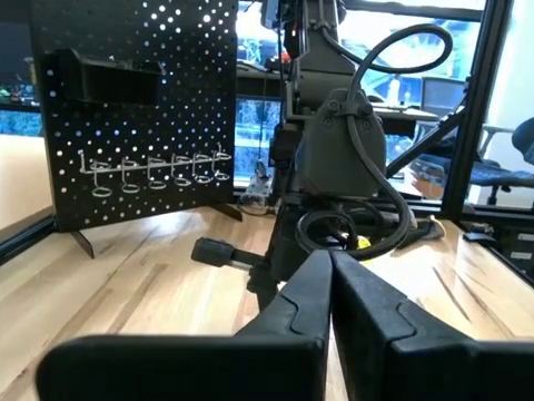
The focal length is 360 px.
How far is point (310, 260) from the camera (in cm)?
9.8
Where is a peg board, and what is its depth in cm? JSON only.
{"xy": [174, 32], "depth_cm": 53.2}
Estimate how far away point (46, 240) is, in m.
0.53
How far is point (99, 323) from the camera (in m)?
0.36
